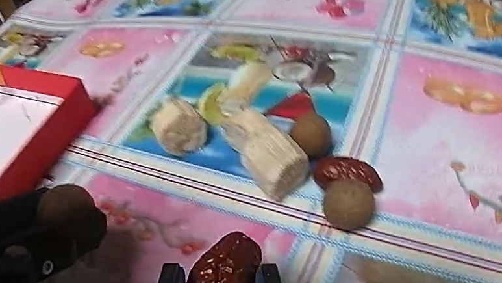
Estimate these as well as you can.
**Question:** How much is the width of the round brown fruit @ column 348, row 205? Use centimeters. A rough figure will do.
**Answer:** 2 cm

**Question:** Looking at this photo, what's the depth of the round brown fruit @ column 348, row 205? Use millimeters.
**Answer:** 157 mm

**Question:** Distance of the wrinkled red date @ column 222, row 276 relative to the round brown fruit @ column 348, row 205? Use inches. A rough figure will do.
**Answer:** 3 in

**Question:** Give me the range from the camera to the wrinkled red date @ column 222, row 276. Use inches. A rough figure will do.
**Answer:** 4 in

